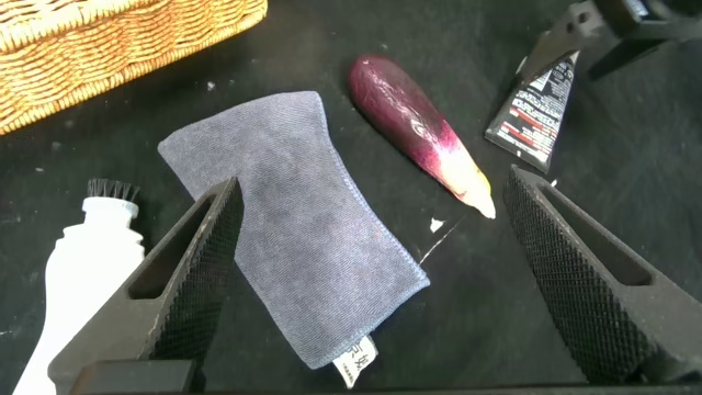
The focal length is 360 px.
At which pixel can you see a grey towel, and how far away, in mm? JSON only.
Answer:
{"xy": [274, 219], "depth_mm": 220}

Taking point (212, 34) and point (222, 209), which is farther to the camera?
point (212, 34)

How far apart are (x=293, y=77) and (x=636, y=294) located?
0.263m

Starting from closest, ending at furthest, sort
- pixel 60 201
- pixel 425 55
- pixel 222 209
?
pixel 222 209 < pixel 60 201 < pixel 425 55

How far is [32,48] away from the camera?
176mm

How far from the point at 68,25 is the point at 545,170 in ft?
1.227

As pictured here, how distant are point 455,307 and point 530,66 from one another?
220mm

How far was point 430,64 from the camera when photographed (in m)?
0.338

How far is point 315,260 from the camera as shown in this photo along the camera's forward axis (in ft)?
0.732

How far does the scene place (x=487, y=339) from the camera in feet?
0.883

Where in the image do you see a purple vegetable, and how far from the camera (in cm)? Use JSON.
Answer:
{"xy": [417, 131], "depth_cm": 27.2}

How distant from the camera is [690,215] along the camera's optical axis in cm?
39.2

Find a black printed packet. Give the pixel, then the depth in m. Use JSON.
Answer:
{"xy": [536, 104], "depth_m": 0.332}

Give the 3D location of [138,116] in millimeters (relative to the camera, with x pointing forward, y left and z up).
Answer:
(237, 139, 54)

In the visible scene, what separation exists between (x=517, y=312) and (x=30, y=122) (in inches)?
14.41

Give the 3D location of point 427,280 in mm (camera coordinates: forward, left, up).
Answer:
(249, -58, -59)

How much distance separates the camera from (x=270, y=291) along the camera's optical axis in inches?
8.31

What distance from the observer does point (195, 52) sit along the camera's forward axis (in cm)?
26.4

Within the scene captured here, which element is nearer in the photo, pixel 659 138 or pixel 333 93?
pixel 333 93

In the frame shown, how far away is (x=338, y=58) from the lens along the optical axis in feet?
1.001

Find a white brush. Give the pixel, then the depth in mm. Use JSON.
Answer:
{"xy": [93, 258], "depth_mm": 180}
